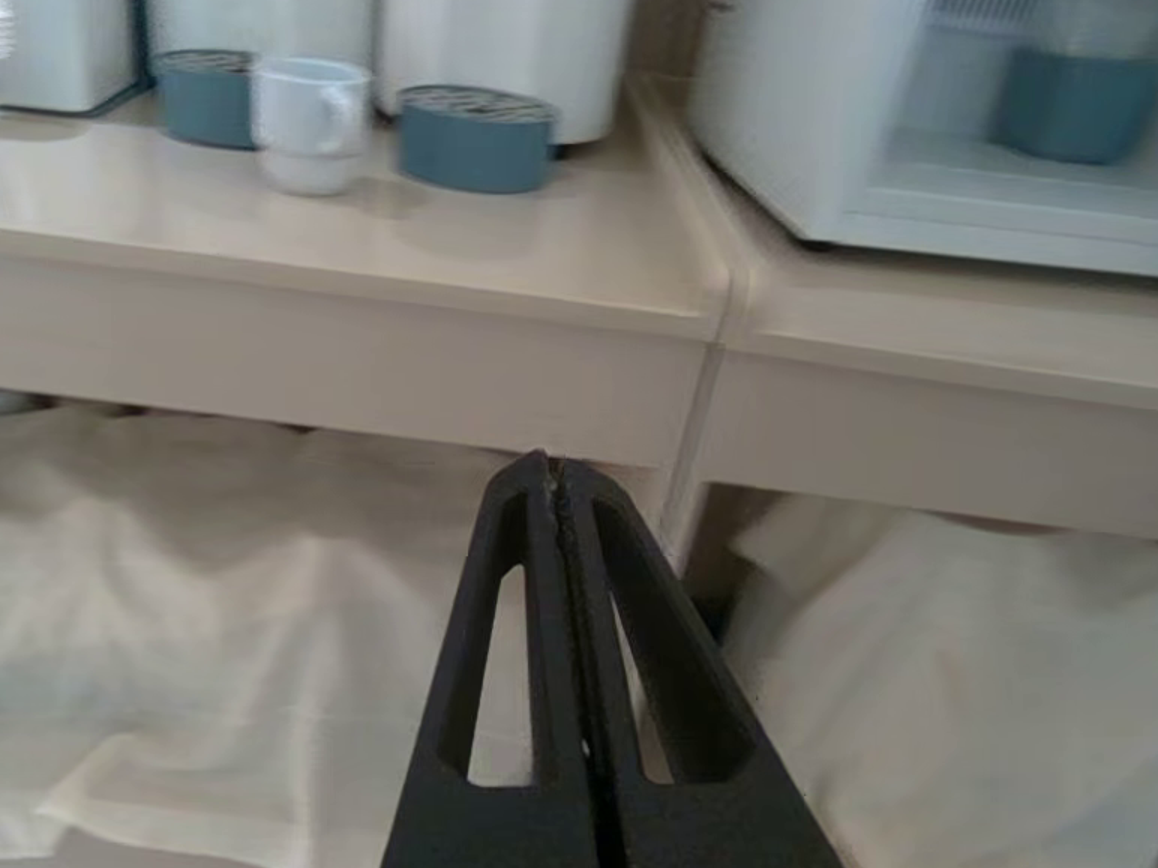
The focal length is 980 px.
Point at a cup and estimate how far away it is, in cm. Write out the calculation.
Pixel: (311, 90)
Opposite edges: (254, 125), (370, 128)
Apparent size = sqrt((370 - 254)**2 + (128 - 125)**2) = 116 px
True size ~ 7.4 cm
Depth = focal length * true size / apparent size = 980 * 7.4 / 116 = 62.5 cm
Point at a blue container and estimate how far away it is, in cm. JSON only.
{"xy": [1077, 102], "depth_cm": 75.0}
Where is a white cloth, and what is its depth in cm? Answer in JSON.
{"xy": [1058, 697], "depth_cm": 81.4}
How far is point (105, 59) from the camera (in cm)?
77.5
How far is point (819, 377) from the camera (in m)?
0.57
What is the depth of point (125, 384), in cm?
59.7
